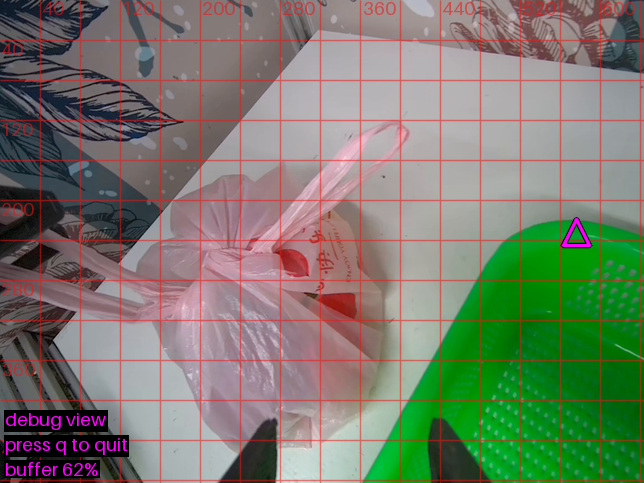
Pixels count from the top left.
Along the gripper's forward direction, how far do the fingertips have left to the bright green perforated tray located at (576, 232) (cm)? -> about 15.0 cm
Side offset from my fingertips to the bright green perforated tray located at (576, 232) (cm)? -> 16.6 cm right
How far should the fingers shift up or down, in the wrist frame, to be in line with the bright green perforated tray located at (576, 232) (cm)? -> 0.7 cm up
